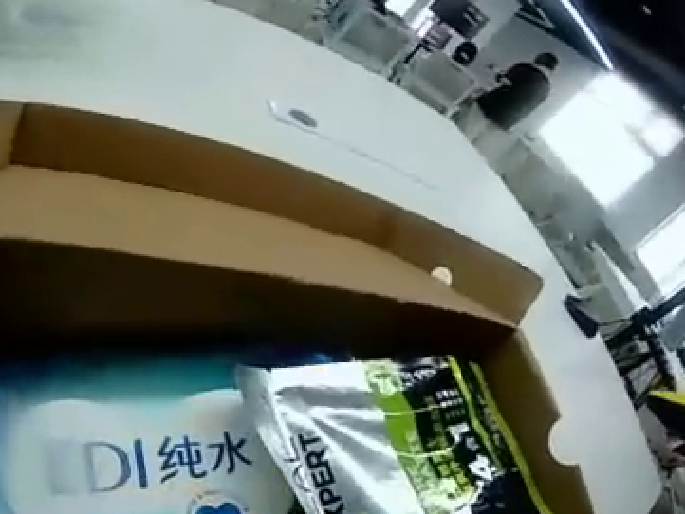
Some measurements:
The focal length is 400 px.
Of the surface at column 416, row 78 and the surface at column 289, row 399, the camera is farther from the surface at column 416, row 78.
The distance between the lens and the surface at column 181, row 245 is 12.7 cm.
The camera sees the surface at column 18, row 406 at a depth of 9.6 cm.
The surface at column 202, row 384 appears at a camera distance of 13.5 cm.
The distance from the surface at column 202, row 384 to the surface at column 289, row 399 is 3.4 cm.
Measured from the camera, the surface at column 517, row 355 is 21.5 cm away.
